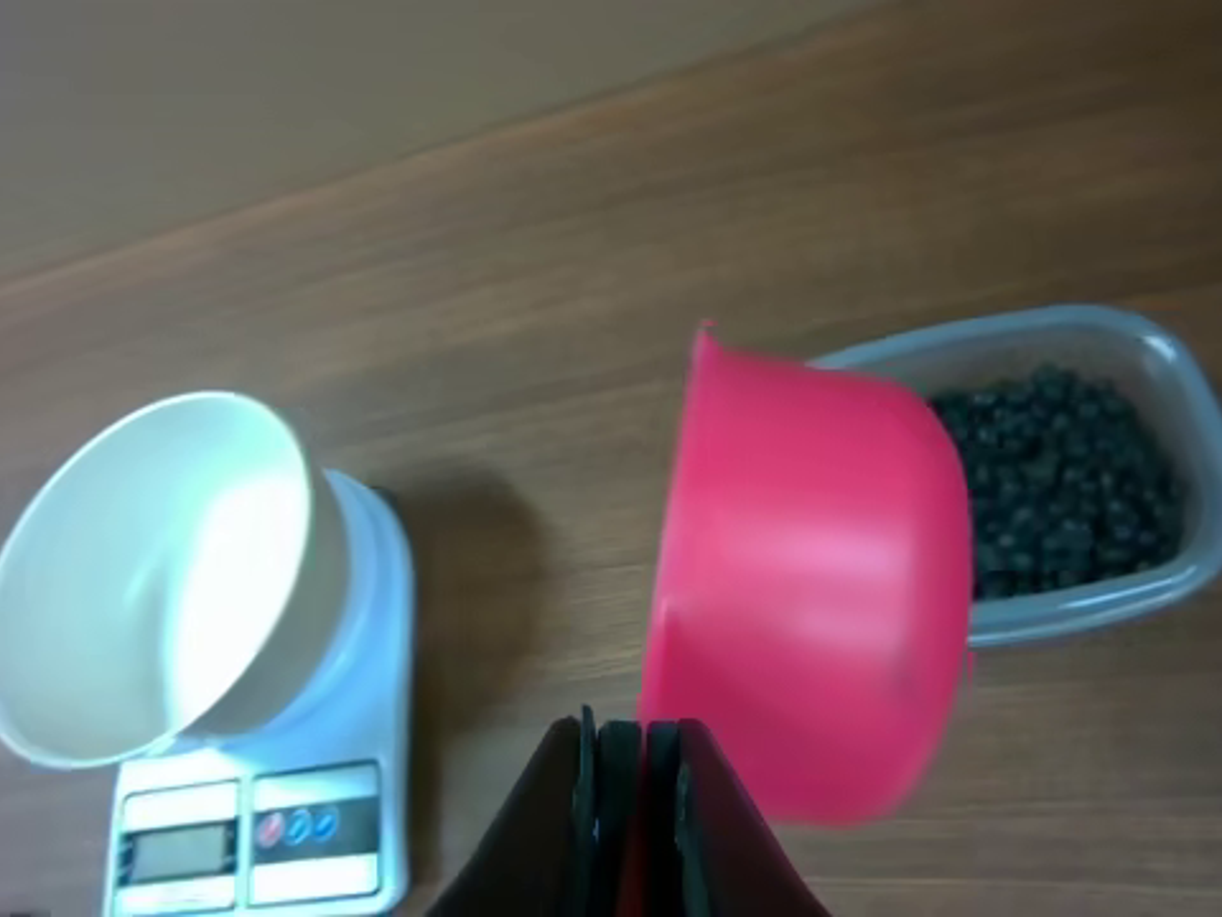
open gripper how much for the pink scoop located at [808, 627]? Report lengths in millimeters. roughly 43 millimeters
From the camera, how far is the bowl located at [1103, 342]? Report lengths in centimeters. roughly 31.4 centimeters
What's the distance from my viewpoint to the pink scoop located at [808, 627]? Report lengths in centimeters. roughly 11.0 centimeters
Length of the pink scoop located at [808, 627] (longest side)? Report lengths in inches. roughly 2.7 inches
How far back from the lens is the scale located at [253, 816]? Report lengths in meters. roughly 0.373 meters
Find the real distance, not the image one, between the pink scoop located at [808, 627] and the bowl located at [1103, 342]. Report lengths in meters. roughly 0.266 meters
